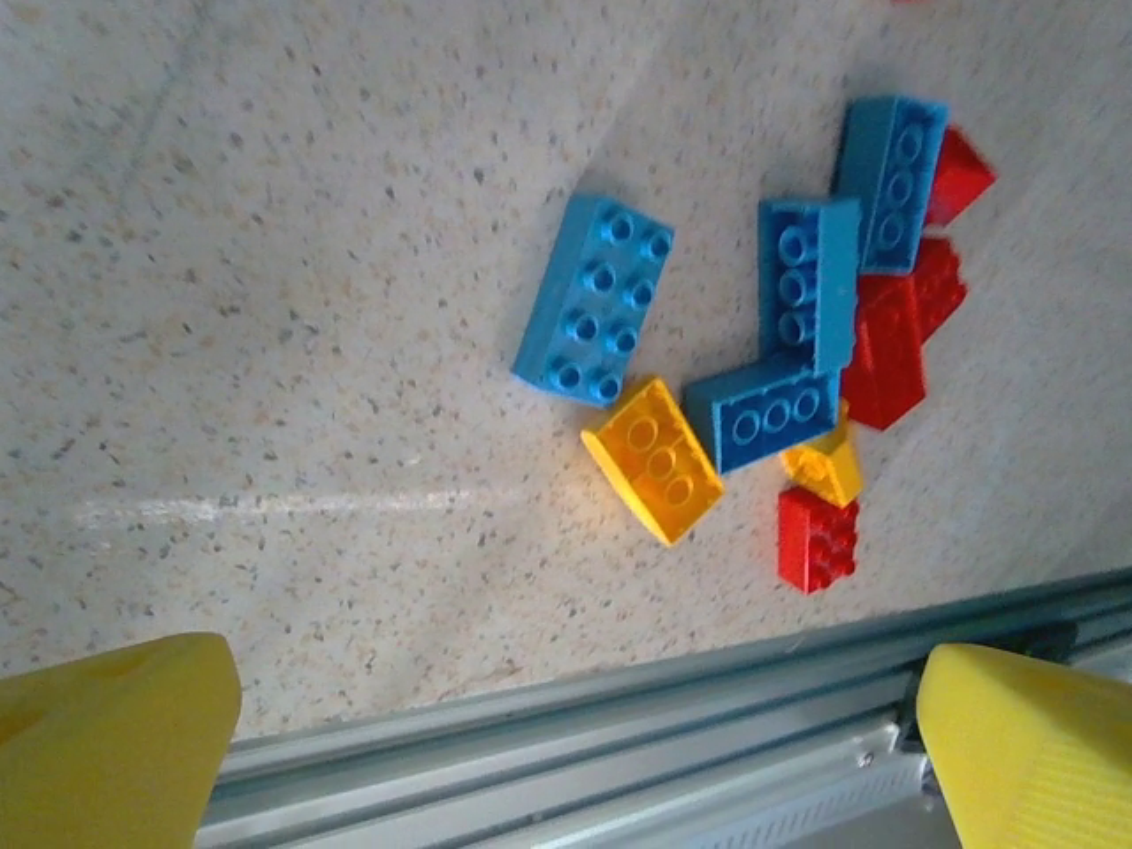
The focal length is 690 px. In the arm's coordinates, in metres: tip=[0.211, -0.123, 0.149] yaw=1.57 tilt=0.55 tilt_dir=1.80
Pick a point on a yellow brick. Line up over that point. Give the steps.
Yellow brick: pixel (646, 450)
Where the gripper would land: (339, 397)
Error right in the image ≈ 0.099 m
Error up in the image ≈ -0.030 m
Image right, in the arm's axes = (cos(yaw), sin(yaw)) = (cos(1.57), sin(1.57)) = (0.001, 1.000)
Image up, in the arm's axes = (-sin(yaw), cos(yaw)) = (-1.000, 0.001)
Move = error right · image right + error up · image up = 0.099 · (0.001, 1.000) + (-0.030) · (-1.000, 0.001) = (0.030, 0.099) m
Goal = tip + move = (0.211, -0.123) + (0.030, 0.099) = (0.241, -0.024) m
Distance to move = √(0.030² + 0.099²) = 0.103 m
Lined up already (within 0.02 m)? 0.103 ≥ 0.02, so no
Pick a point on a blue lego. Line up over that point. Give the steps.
Blue lego: pixel (611, 252)
Where the gripper would land: (339, 397)
Error right in the image ≈ 0.084 m
Error up in the image ≈ 0.040 m
Image right, in the arm's axes = (cos(yaw), sin(yaw)) = (cos(1.57), sin(1.57)) = (0.001, 1.000)
Image up, in the arm's axes = (-sin(yaw), cos(yaw)) = (-1.000, 0.001)
Move = error right · image right + error up · image up = 0.084 · (0.001, 1.000) + 0.040 · (-1.000, 0.001) = (-0.040, 0.084) m
Goal = tip + move = (0.211, -0.123) + (-0.040, 0.084) = (0.171, -0.039) m
Distance to move = √((-0.040)² + 0.084²) = 0.093 m
Lined up already (within 0.02 m)? 0.093 ≥ 0.02, so no
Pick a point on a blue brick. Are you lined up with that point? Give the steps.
Blue brick: pixel (807, 237)
Where the gripper would land: (339, 397)
Error right in the image ≈ 0.166 m
Error up in the image ≈ 0.040 m
Image right, in the arm's axes = (cos(yaw), sin(yaw)) = (cos(1.57), sin(1.57)) = (0.001, 1.000)
Image up, in the arm's axes = (-sin(yaw), cos(yaw)) = (-1.000, 0.001)
Move = error right · image right + error up · image up = 0.166 · (0.001, 1.000) + 0.040 · (-1.000, 0.001) = (-0.040, 0.166) m
Goal = tip + move = (0.211, -0.123) + (-0.040, 0.166) = (0.171, 0.043) m
Distance to move = √((-0.040)² + 0.166²) = 0.171 m
Lined up (within 0.02 m)? 0.171 ≥ 0.02, so no
